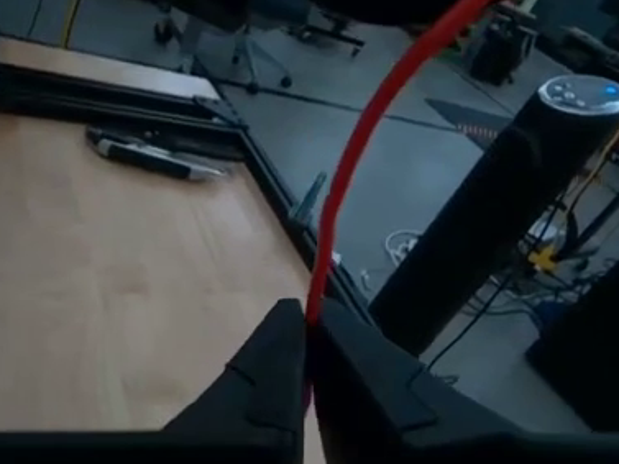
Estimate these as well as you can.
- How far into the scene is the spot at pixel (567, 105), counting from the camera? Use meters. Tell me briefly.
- The camera is separated from the spot at pixel (567, 105) by 0.82 m.
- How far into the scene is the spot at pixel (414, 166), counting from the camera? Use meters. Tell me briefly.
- The camera is separated from the spot at pixel (414, 166) by 3.17 m.
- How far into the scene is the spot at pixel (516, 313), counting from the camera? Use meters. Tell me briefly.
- The camera is separated from the spot at pixel (516, 313) by 2.31 m.
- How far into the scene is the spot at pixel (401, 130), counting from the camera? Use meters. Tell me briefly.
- The camera is separated from the spot at pixel (401, 130) by 3.56 m.
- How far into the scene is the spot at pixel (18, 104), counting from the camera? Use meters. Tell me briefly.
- The camera is separated from the spot at pixel (18, 104) by 0.52 m.
